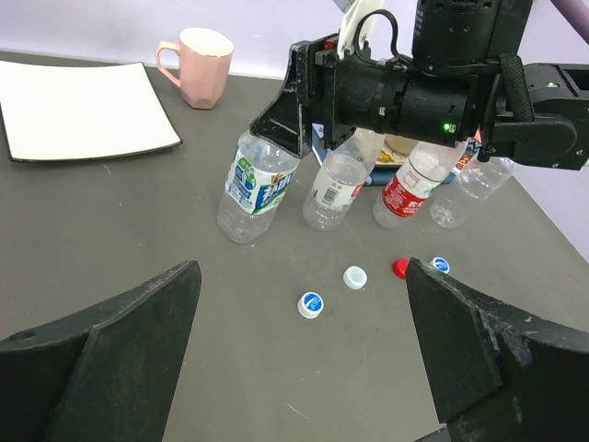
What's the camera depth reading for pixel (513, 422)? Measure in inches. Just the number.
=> 2.9
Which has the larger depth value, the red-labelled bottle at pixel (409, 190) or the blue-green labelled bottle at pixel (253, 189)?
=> red-labelled bottle
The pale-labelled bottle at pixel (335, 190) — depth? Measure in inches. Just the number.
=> 19.2
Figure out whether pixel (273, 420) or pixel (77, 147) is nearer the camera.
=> pixel (273, 420)
